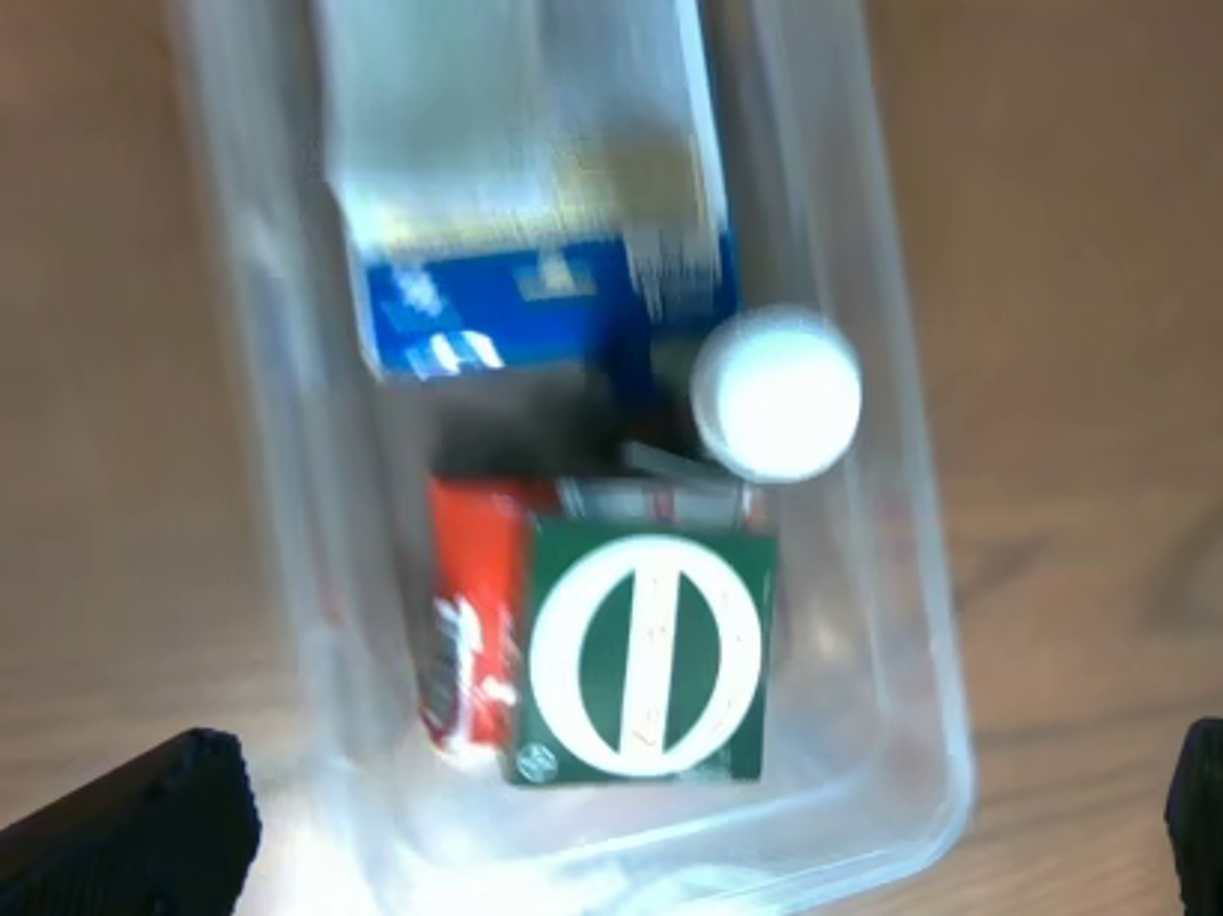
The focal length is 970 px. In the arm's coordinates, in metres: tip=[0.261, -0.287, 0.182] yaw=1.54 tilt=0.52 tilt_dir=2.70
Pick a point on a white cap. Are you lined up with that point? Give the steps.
White cap: at (777, 371)
Spot straight below the gripper: (556, 589)
Error right in the image ≈ 0.037 m
Error up in the image ≈ 0.047 m
Image right, in the arm's axes = (cos(yaw), sin(yaw)) = (cos(1.54), sin(1.54)) = (0.031, 1.000)
Image up, in the arm's axes = (-sin(yaw), cos(yaw)) = (-1.000, 0.031)
Move = error right × image right + error up × image up = 0.037 × (0.031, 1.000) + 0.047 × (-1.000, 0.031) = (-0.046, 0.038) m
Target = tip + move = (0.261, -0.287) + (-0.046, 0.038) = (0.215, -0.249) m
Length of the move = √((-0.046)² + 0.038²) = 0.060 m
Lined up (within 0.02 m)? 0.060 ≥ 0.02, so no
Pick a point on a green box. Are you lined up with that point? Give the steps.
Green box: at (651, 598)
Spot straight below the gripper: (556, 589)
Error right in the image ≈ 0.022 m
Error up in the image ≈ -0.003 m
Image right, in the arm's axes = (cos(yaw), sin(yaw)) = (cos(1.54), sin(1.54)) = (0.031, 1.000)
Image up, in the arm's axes = (-sin(yaw), cos(yaw)) = (-1.000, 0.031)
Move = error right × image right + error up × image up = 0.022 × (0.031, 1.000) + (-0.003) × (-1.000, 0.031) = (0.004, 0.022) m
Target = tip + move = (0.261, -0.287) + (0.004, 0.022) = (0.265, -0.265) m
Length of the move = √(0.004² + 0.022²) = 0.022 m
Lined up (within 0.02 m)? 0.022 ≥ 0.02, so no
